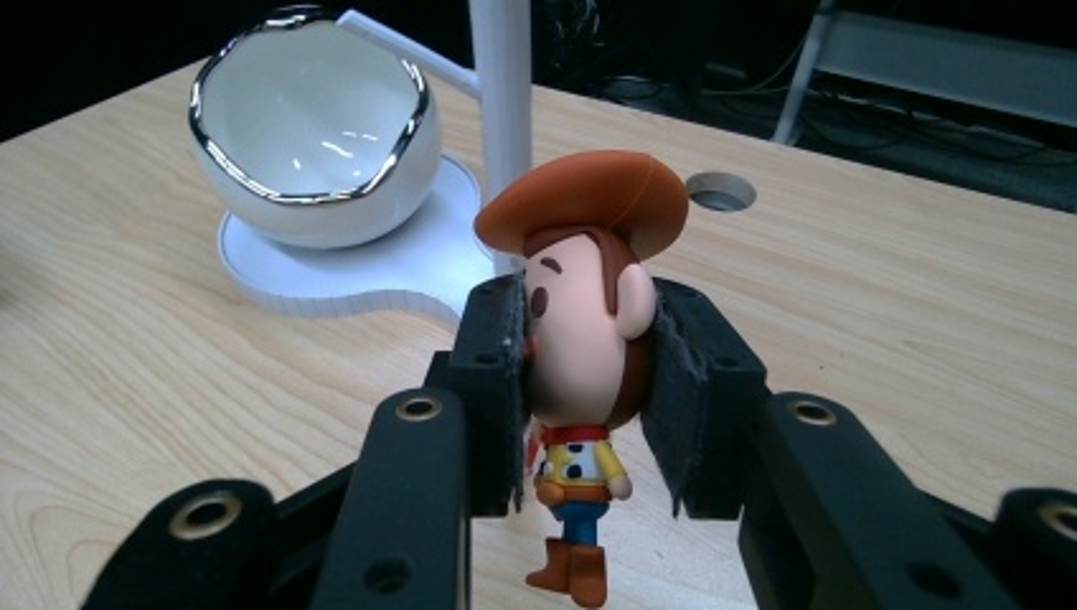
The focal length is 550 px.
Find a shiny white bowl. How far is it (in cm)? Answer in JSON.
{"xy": [316, 130], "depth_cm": 35.2}
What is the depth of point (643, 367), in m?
0.096
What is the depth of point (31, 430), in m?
0.265
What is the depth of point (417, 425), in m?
0.069
